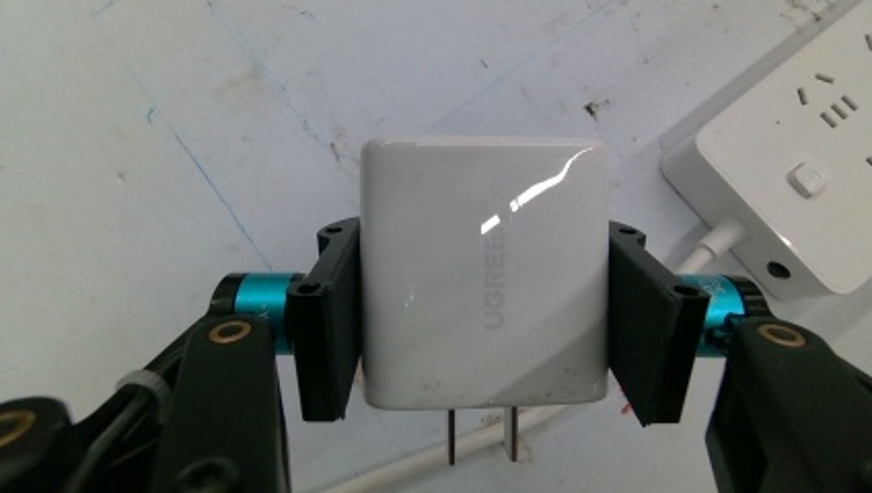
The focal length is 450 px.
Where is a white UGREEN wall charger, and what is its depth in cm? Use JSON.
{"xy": [486, 208], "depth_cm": 8.7}
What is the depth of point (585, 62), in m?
0.23
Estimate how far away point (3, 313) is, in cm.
20.1
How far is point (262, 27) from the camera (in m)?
0.23
